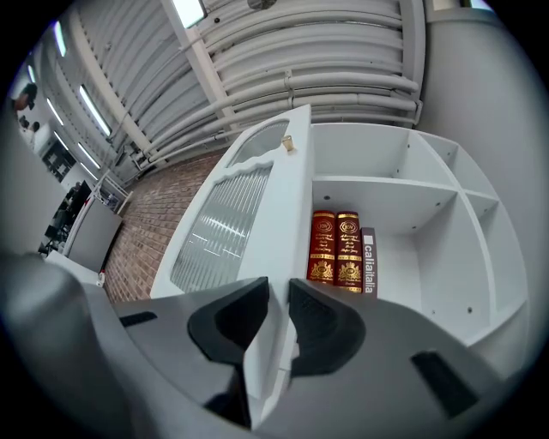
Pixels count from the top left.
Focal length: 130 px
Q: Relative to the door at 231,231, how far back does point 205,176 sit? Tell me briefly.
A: By about 0.832 m.
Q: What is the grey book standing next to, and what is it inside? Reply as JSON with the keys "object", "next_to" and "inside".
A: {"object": "grey book", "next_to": "red and gold book", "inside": "white cabinet"}
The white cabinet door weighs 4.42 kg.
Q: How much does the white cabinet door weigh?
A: The white cabinet door weighs 4.42 kg.
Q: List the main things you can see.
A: White cabinet with an open door, books, gripper fingers, brick wall, ceiling pipes, lights
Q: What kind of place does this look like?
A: It looks like an indoor workspace with a brick wall and white pipes along the ceiling.
